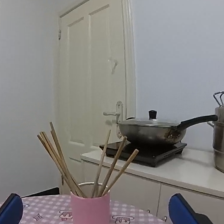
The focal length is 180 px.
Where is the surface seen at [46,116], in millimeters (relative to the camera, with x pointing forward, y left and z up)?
(1782, 654, -33)

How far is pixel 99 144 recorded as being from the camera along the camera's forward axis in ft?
4.66

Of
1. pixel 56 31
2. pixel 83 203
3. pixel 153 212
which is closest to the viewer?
pixel 83 203

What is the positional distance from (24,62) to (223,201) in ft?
6.00

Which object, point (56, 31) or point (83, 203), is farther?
point (56, 31)

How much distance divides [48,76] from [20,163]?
0.92m

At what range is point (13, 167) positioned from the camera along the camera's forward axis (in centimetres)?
150.6

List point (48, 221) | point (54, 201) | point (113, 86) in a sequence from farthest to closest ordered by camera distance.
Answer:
point (113, 86)
point (54, 201)
point (48, 221)

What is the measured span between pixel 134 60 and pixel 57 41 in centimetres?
100.9

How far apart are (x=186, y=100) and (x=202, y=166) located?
440mm

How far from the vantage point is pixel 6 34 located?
1.46 meters

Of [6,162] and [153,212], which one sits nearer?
[153,212]

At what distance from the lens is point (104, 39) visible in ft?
4.49

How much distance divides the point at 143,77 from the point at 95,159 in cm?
64.5

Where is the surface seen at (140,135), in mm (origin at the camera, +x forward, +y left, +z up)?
(739, -115, -93)

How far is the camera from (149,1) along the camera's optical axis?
1.09 metres

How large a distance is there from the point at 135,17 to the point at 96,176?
1.15m

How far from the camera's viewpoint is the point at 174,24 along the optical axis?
0.99 m

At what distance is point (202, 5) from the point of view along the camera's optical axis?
85.5 centimetres

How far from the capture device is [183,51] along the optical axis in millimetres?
968

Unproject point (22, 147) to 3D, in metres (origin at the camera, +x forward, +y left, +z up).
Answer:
(1.580, 0.852, -0.316)

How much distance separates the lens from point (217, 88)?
0.85 metres
